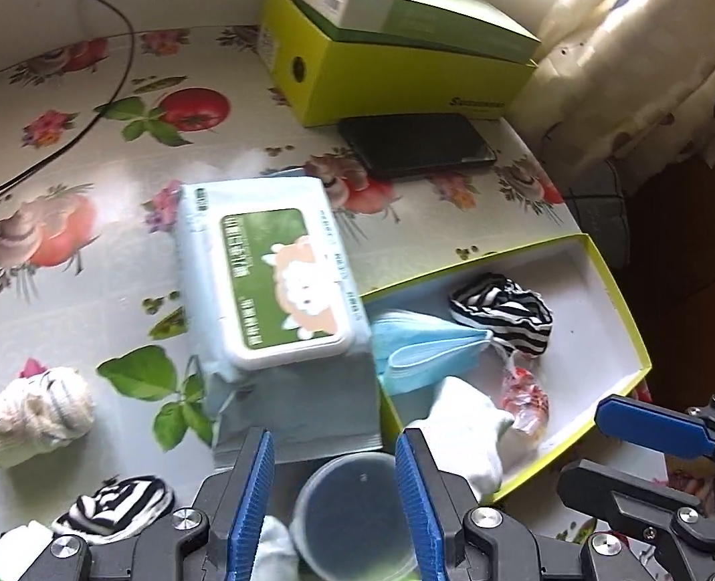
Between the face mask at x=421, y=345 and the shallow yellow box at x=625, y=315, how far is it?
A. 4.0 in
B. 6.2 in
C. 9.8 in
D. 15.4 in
C. 9.8 in
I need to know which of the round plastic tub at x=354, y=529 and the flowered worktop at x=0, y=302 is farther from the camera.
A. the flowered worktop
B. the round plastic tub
A. the flowered worktop
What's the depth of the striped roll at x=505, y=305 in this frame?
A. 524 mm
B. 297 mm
B. 297 mm
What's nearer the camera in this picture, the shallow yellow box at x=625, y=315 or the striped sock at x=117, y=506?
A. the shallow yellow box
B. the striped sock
B. the striped sock
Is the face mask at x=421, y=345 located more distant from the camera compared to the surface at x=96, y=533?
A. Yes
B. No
A. Yes
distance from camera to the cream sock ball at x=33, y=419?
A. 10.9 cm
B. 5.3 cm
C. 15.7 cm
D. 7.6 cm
C. 15.7 cm
